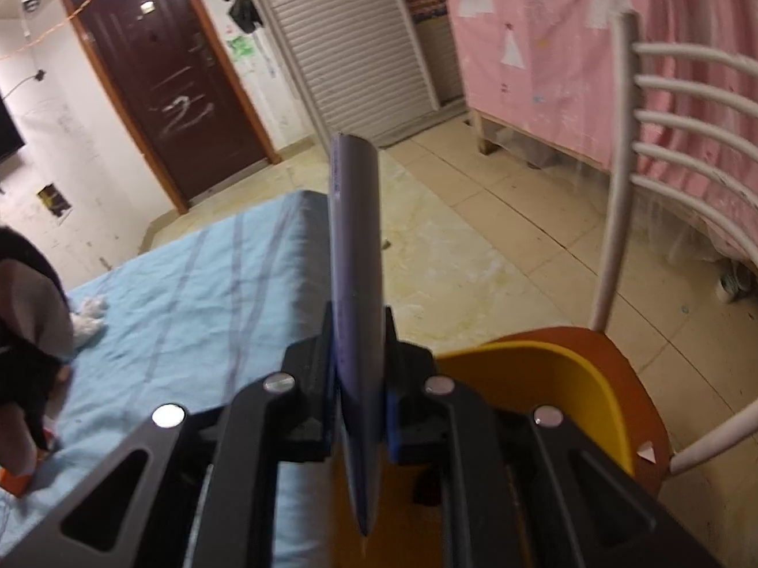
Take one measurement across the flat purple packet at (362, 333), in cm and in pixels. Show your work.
Real span ≈ 1.3 cm
Opposite edges: (333, 334), (385, 333)
Span in pixels = √((385 - 333)² + (334 - 333)²) = 52 px
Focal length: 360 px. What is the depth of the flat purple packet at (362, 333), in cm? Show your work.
Depth = focal length × real span / span in pixels = 360 × 1.3 / 52 = 9.0 cm
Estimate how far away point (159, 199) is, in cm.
247.2
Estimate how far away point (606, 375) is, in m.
0.359
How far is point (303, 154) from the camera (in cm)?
253.7
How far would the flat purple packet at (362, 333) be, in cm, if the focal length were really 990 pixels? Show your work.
Depth = focal length × real span / span in pixels = 990 × 1.3 / 52 = 24.8 cm
